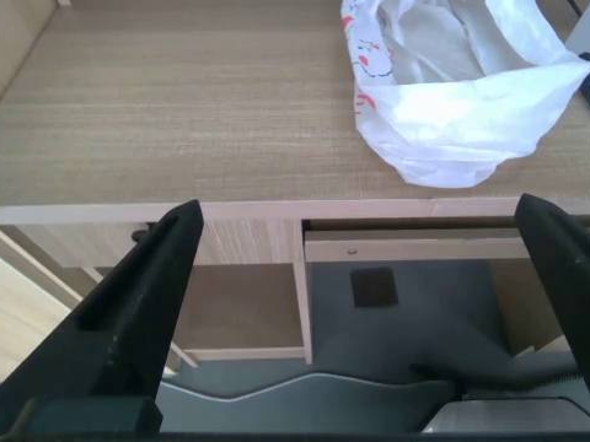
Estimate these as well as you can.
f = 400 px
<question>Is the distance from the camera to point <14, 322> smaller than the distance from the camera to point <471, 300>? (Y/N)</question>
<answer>Y.</answer>
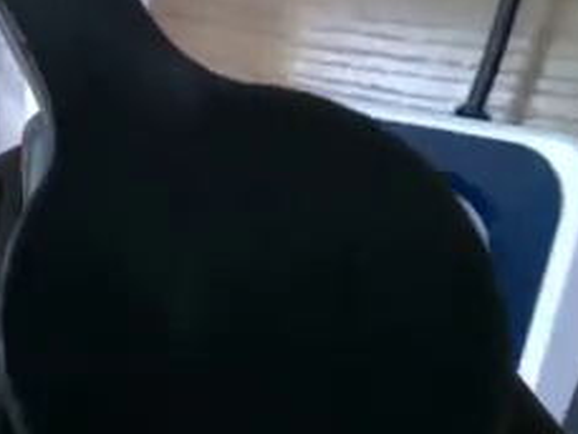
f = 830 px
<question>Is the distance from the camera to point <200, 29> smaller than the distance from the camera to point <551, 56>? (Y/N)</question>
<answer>N.</answer>
